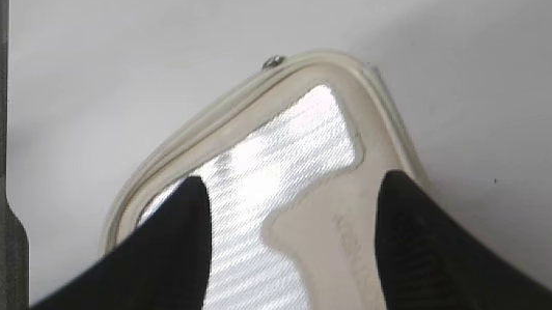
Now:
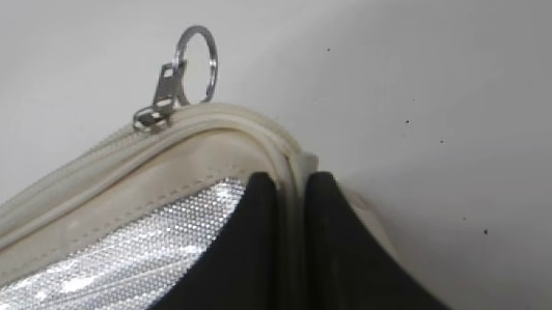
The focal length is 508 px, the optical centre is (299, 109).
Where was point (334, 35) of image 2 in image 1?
[382, 59]
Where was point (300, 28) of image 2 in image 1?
[356, 55]
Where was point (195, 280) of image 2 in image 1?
on the gripper
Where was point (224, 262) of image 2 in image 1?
on the gripper
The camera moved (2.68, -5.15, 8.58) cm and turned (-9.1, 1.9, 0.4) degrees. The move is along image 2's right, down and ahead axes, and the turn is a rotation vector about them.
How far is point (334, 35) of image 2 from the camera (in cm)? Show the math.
In image 1: (382, 59)
Lens distortion: small
Without the rotation = (382, 59) rotated by (9.1, -1.9, -0.4) degrees = (366, -25)
Shift in y = -25 − 35 = -60 px
Pixels from centre = -25 − 109 = -134 px
Depth = (focal length × move down − pixels from centre × move ahead) ÷ shift = (508 × (-5.15) − (-134) × 8.58) ÷ (-60) = (-2616.2 − (-1149.72)) ÷ (-60) = -1466.48 ÷ (-60) = 24.4 cm
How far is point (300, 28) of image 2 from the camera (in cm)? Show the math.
In image 1: (356, 55)
Lens distortion: small
Without the rotation = (356, 55) rotated by (9.1, -1.9, -0.4) degrees = (340, -29)
Shift in y = -29 − 28 = -57 px
Pixels from centre = -29 − 109 = -138 px
Depth = (focal length × move down − pixels from centre × move ahead) ÷ shift = (508 × (-5.15) − (-138) × 8.58) ÷ (-57) = (-2616.2 − (-1184.04)) ÷ (-57) = -1432.16 ÷ (-57) = 25.1 cm
